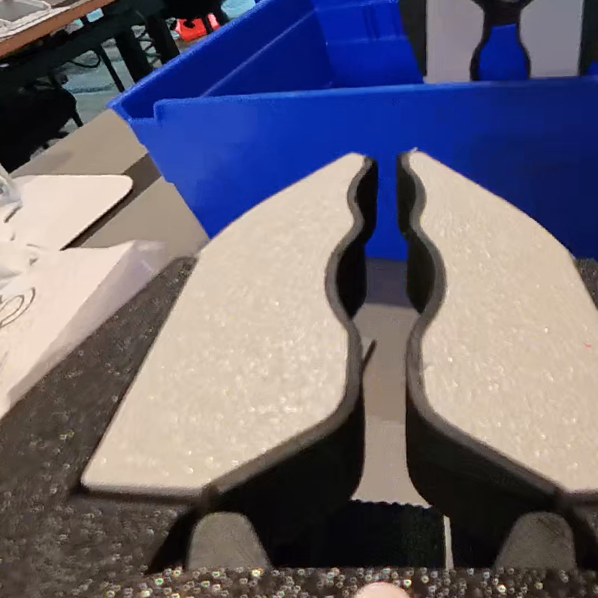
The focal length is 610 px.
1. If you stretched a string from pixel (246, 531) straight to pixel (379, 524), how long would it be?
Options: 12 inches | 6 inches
6 inches
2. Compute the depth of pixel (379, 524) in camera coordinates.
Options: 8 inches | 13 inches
8 inches
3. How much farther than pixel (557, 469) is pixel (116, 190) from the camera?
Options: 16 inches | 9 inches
16 inches
